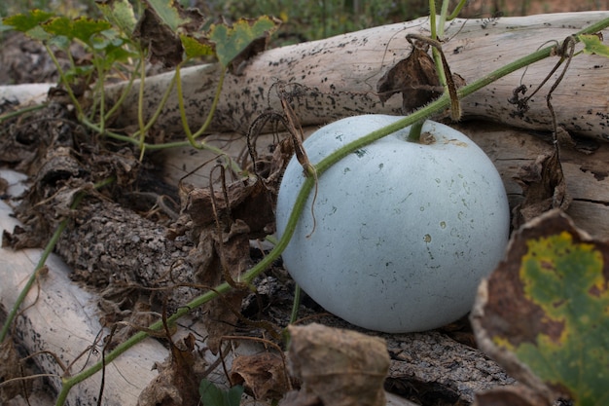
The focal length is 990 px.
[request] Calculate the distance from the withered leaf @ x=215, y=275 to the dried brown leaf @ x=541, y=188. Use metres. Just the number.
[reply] 0.36
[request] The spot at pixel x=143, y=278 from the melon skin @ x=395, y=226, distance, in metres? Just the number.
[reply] 0.37
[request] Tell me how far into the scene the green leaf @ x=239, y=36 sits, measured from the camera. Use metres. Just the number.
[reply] 1.35
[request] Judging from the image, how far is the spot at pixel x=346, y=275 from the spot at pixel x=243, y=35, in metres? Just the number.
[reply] 0.49
